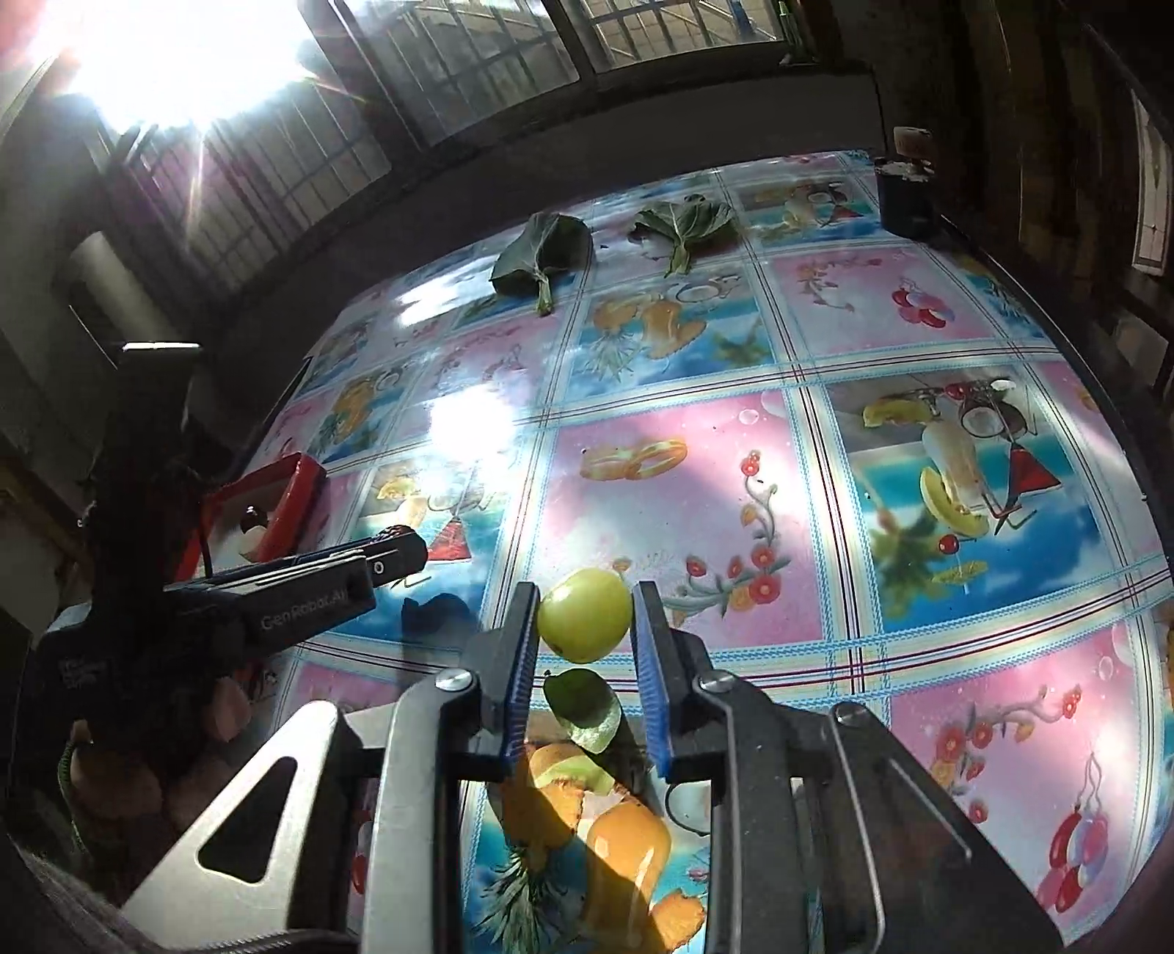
Q: Estimate the green grape at pixel <585, 614>'s real width, not how big it looks in the image. Give it in millimetres. Answer in JSON.
A: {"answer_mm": 25}
Q: Straight-line distance, the green grape at pixel <585, 614> to the small green leaf at pixel <580, 700>? Give it in millimetres. Answer in JSON.
A: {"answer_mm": 65}
